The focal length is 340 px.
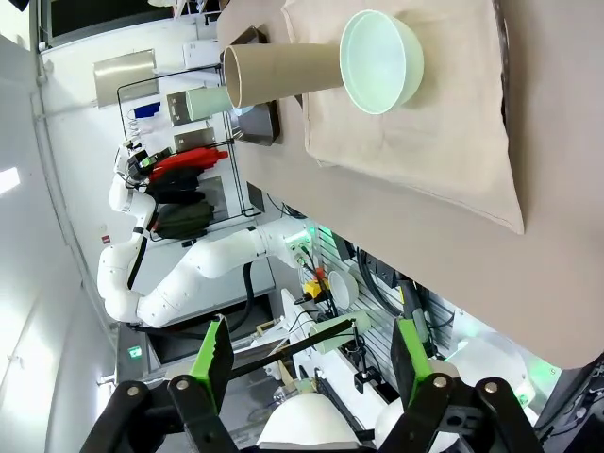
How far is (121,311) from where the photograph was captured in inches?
42.30

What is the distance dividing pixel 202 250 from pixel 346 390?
68.0 centimetres

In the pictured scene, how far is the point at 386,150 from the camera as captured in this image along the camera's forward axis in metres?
0.418

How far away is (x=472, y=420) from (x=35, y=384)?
306.0 cm

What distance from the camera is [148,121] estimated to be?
357.7 centimetres

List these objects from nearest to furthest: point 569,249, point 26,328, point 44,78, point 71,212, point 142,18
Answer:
1. point 569,249
2. point 26,328
3. point 44,78
4. point 142,18
5. point 71,212

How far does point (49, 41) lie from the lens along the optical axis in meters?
2.510

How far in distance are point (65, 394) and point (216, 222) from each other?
123.15 inches

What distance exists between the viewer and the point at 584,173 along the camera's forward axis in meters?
0.203

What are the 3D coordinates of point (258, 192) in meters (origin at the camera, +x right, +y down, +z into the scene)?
(-0.609, -0.549, 4.603)

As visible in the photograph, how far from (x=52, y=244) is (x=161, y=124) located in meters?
1.878

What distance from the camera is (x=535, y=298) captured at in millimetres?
281

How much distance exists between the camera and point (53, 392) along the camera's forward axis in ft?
7.157

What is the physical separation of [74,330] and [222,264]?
3140mm

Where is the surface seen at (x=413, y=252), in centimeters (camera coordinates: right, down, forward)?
(15.2, 2.6, 45.3)

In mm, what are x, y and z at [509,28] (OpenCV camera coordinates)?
(178, -176, 219)

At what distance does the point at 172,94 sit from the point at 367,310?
3.686 meters

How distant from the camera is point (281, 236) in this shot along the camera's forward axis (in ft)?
3.670

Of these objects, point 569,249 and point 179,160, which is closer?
point 569,249

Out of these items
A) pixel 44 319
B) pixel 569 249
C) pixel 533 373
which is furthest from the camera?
pixel 44 319

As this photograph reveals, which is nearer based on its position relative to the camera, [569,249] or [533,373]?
[569,249]

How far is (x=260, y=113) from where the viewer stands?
83.0 centimetres

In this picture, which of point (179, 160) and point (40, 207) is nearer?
point (40, 207)
